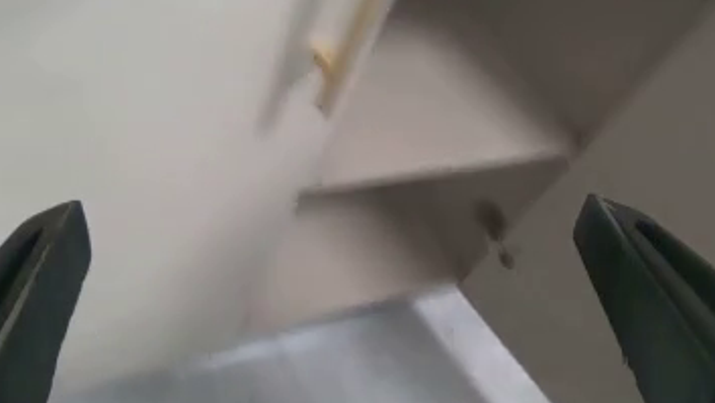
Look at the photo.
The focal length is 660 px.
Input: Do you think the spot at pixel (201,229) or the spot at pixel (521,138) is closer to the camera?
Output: the spot at pixel (201,229)
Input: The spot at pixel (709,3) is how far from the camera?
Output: 25.9 inches
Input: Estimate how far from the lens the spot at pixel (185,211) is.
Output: 19.7 inches
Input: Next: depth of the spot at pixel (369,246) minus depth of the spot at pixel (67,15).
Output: 25.8 inches
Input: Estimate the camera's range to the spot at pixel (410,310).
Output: 41.5 inches
